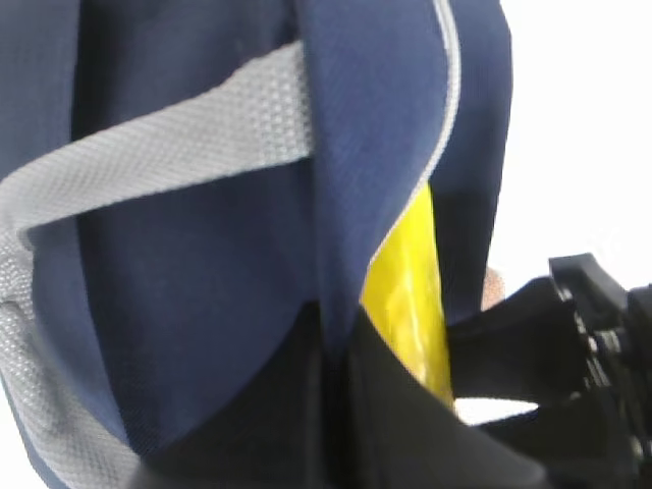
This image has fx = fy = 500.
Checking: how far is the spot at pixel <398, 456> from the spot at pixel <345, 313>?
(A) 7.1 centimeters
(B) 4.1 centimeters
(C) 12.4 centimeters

(B)

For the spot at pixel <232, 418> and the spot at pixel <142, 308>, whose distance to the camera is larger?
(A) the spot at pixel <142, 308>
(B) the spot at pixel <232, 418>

(A)

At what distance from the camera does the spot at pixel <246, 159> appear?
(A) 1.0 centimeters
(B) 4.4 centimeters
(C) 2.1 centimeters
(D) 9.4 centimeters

(D)

